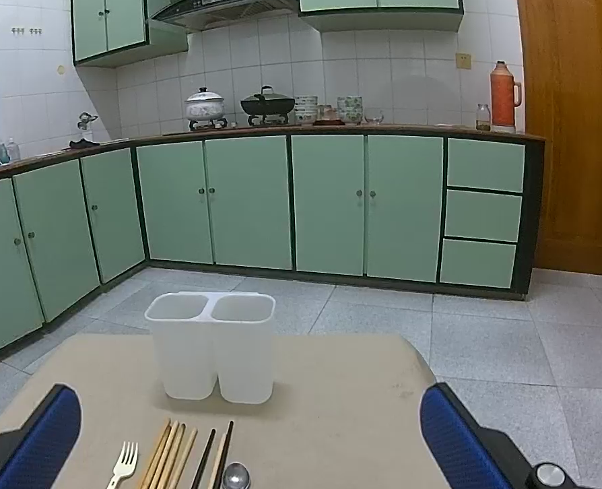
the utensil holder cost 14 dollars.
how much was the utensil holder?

14 dollars

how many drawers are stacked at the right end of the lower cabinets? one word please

three

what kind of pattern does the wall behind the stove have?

a grid of square tiles

closer one? the surface at (502, 347) / the surface at (18, 461)

The closer one is the surface at (18, 461).

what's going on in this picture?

a robot's gripper is facing a beige table with a white container and some utensils on it, in a kitchen with green cabinets.

Need depth of the surface at (380, 263) from the camera. Report lengths in centimetres.

Maybe 199.2 cm.

How far is the white two-cell holder at (211, 345) from me, looking through this camera? Report lengths in centimetres.

I'd say 46.3 cm.

I'm trying to tell which is farther from the camera, the surface at (565, 229) or the surface at (410, 434).

I'd go with the surface at (565, 229).

